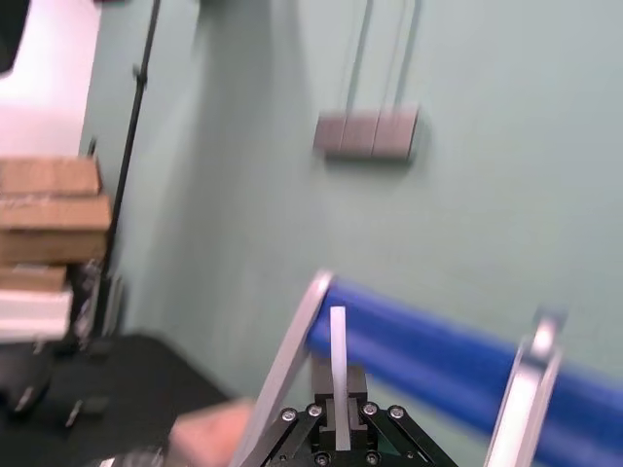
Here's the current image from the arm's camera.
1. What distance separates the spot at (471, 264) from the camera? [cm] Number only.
67.6
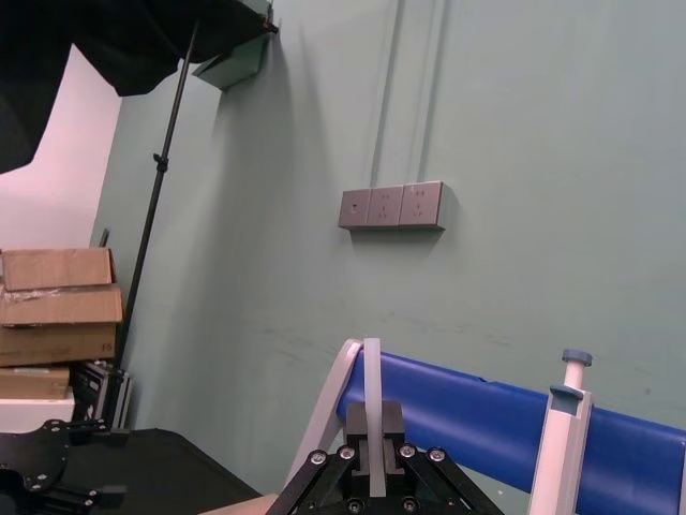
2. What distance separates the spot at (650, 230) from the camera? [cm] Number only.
60.0
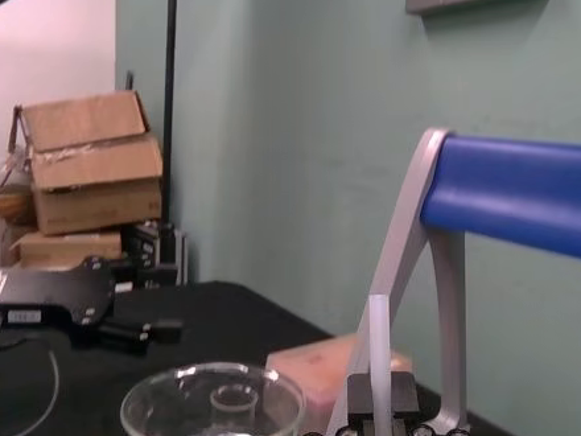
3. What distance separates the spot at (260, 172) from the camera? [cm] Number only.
139.4
